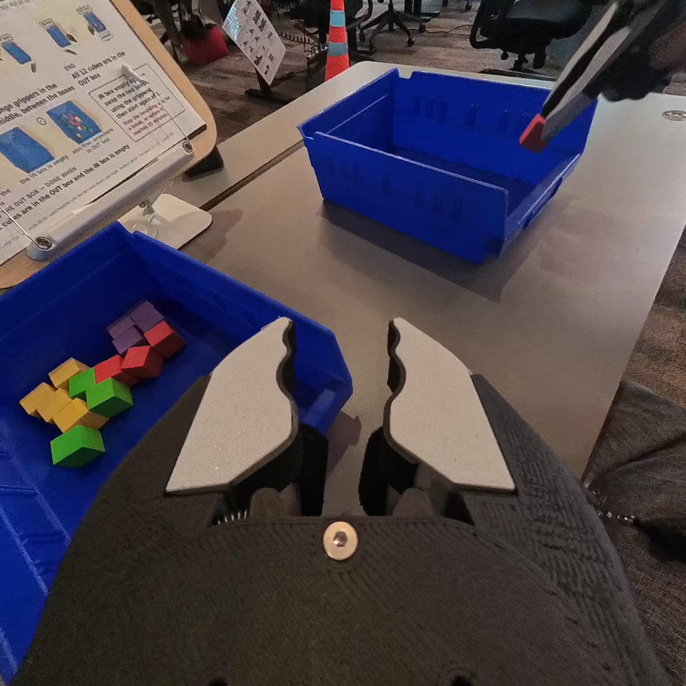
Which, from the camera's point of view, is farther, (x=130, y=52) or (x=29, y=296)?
(x=130, y=52)

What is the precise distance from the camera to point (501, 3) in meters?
1.51

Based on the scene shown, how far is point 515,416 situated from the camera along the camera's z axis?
7.7 cm

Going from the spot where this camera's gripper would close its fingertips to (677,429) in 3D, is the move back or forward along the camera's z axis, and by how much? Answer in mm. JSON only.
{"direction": "forward", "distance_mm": 160}

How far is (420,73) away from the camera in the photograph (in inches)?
16.56

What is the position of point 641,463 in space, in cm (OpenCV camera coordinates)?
(26.0, 10.5, 25.0)

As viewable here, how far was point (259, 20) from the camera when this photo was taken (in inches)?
80.00

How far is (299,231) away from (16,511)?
38.8 cm

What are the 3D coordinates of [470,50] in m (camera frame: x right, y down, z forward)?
(1.186, -2.726, 2.680)

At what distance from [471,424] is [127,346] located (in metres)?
0.35

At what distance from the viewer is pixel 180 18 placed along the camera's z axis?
3.16m

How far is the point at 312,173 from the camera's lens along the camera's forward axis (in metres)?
0.50

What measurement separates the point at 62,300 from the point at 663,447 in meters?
0.62

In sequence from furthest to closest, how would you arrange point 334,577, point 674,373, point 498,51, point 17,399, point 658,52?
point 498,51 > point 674,373 > point 17,399 > point 658,52 > point 334,577

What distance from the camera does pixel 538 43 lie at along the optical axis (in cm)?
157.8

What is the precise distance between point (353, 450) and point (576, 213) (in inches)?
16.16

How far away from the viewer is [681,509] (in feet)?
0.65

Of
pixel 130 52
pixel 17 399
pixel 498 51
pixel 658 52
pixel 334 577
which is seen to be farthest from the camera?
pixel 498 51

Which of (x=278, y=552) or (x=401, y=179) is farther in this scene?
(x=401, y=179)

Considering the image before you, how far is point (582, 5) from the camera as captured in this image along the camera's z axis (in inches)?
59.76

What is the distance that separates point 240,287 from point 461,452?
20.6cm

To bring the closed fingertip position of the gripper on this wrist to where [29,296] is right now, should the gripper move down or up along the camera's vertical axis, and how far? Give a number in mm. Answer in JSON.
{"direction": "up", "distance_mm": 34}

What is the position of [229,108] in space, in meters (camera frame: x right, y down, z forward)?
(-1.018, -2.101, 2.582)

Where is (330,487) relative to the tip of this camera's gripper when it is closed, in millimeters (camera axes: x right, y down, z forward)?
(-10, 129, 95)

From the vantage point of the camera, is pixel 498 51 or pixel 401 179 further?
pixel 498 51

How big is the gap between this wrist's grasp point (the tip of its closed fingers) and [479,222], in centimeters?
23.6

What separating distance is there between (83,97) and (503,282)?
0.49m
